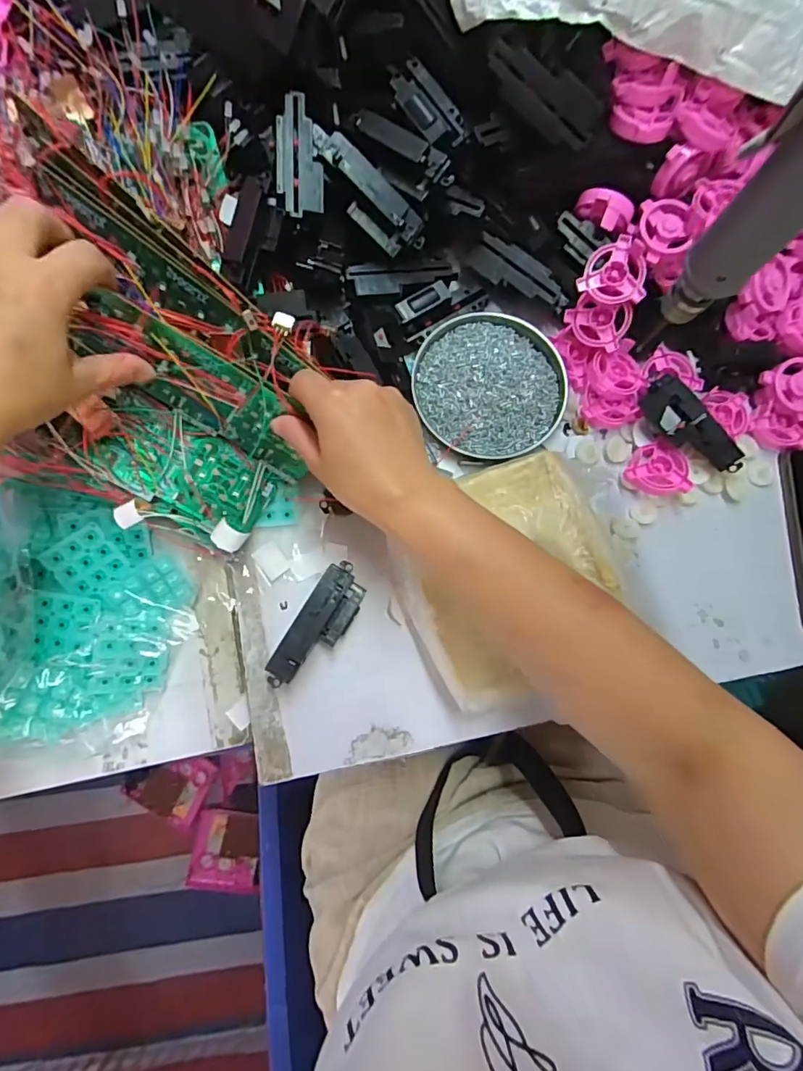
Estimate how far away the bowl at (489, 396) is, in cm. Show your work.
Edge pixels: (411, 387), (568, 387)
True span ≈ 14.0 cm
Apparent span = 568 − 411 = 157 px
Focal length ≈ 500 px
Distance from the camera = focal length × true span ÷ apparent span = 500 × 14.0 ÷ 157 = 44.6 cm
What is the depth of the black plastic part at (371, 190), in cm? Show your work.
Edge pixels: (313, 126), (423, 244)
True span ≈ 13.1 cm
Apparent span = √((423 − 313)² + (244 − 126)²) = 161 px
Distance from the camera = focal length × true span ÷ apparent span = 500 × 13.1 ÷ 161 = 40.7 cm
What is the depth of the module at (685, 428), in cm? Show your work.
Edge pixels: (649, 384), (736, 471)
True span ≈ 10.8 cm
Apparent span = √((736 − 649)² + (471 − 384)²) = 123 px
Distance from the camera = focal length × true span ÷ apparent span = 500 × 10.8 ÷ 123 = 43.9 cm
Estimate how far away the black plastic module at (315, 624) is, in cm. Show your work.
Edge pixels: (352, 565), (275, 687)
True span ≈ 11.5 cm
Apparent span = √((352 − 275)² + (687 − 565)²) = 144 px
Distance from the camera = focal length × true span ÷ apparent span = 500 × 11.5 ÷ 144 = 39.9 cm
